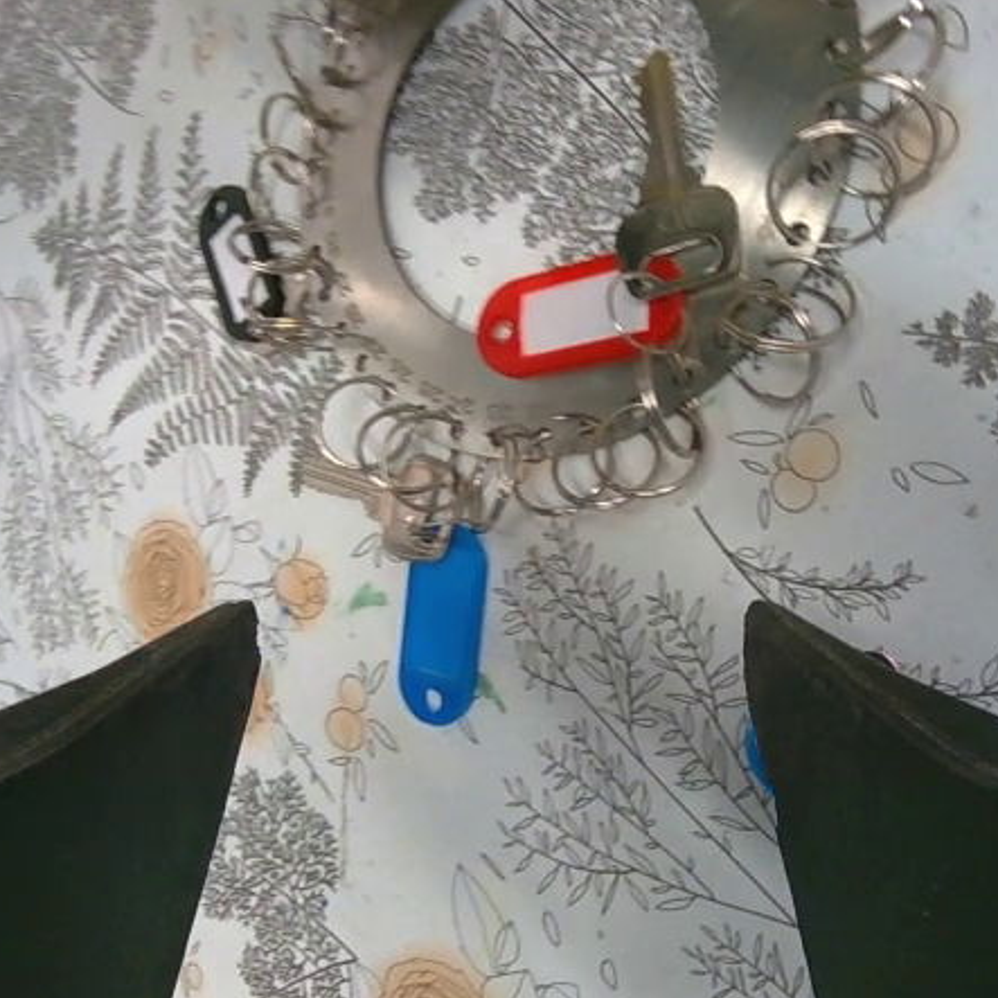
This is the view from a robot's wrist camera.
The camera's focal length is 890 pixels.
> Cropping in from just one edge, from which edge, top or bottom, would the blue-tagged key at pixel 447,589 survive longer than the red-tagged key at pixel 546,323?
(A) bottom (B) top
(B) top
> Ranked by vertical place in the image, with rank 1 nearest the top edge, which of the red-tagged key at pixel 546,323 or the blue-tagged key at pixel 447,589 has the lower-numbered rank?
(A) the red-tagged key (B) the blue-tagged key
(A) the red-tagged key
